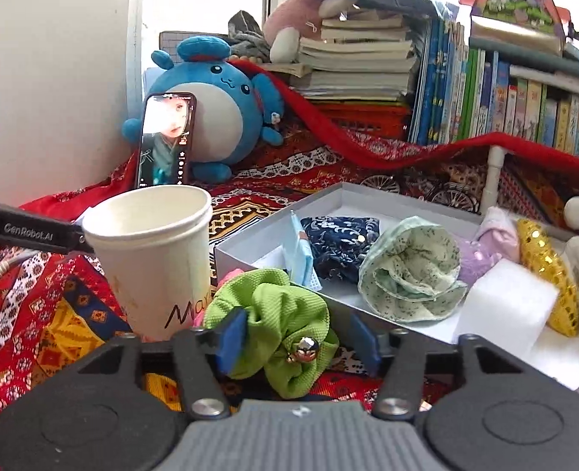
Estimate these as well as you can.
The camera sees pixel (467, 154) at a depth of 41.4 centimeters.
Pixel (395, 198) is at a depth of 36.9 centimeters.
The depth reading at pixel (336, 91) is 45.7 centimeters.
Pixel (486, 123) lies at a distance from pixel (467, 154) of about 6.8 centimeters.
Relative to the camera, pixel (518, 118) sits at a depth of 37.7 centimeters.
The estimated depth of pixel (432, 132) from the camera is 44.5 centimeters.
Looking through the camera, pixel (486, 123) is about 40.6 centimeters away.
